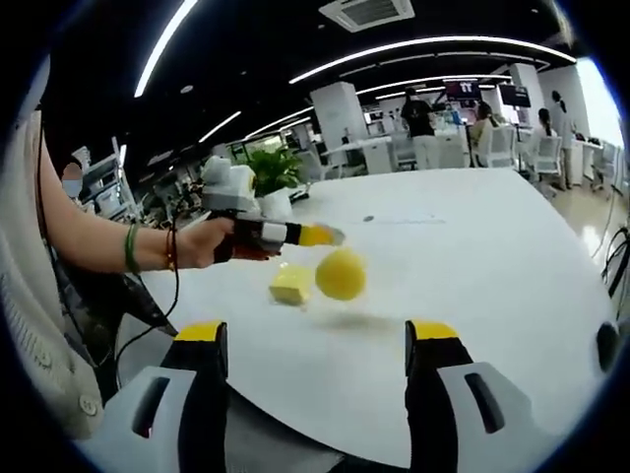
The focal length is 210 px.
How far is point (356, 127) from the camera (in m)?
4.635
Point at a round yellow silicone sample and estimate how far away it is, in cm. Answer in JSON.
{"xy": [341, 274], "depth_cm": 28.2}
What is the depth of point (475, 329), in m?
0.223
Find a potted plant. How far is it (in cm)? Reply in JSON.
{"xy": [276, 168], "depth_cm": 84.7}
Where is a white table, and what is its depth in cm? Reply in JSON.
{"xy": [491, 255], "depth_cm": 33.2}
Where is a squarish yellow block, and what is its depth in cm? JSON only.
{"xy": [289, 284], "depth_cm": 41.9}
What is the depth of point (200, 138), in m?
4.856
